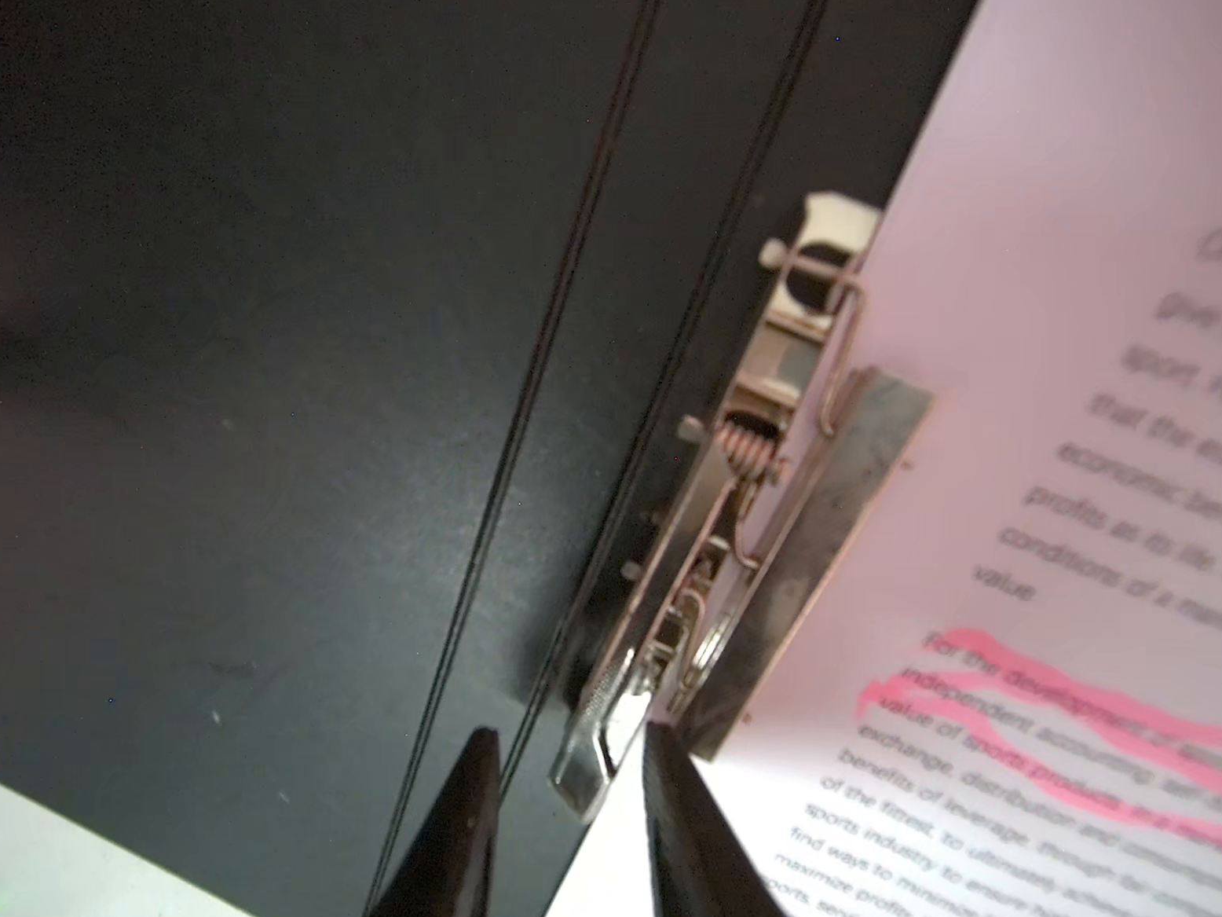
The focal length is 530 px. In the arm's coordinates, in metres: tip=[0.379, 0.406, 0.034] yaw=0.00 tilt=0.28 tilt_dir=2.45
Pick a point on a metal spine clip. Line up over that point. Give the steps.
Metal spine clip: pixel (737, 491)
Where the gripper would land: (570, 714)
Gap right in the image: about 0.027 m
Gap up in the image: about 0.046 m
Image right, in the arm's axes = (cos(yaw), sin(yaw)) = (cos(0.00), sin(0.00)) = (1.000, 0.000)
Image up, in the arm's axes = (-sin(yaw), cos(yaw)) = (0.000, 1.000)
Move = gap right * image right + gap up * image up = 0.027 * (1.000, 0.000) + 0.046 * (0.000, 1.000) = (0.027, 0.046) m
Target = tip + move = (0.379, 0.406) + (0.027, 0.046) = (0.406, 0.452) m
Length of the move = sqrt(0.027^2 + 0.046^2) = 0.053 m
Already lined up (within 0.02 m)? 0.053 >= 0.02, so no
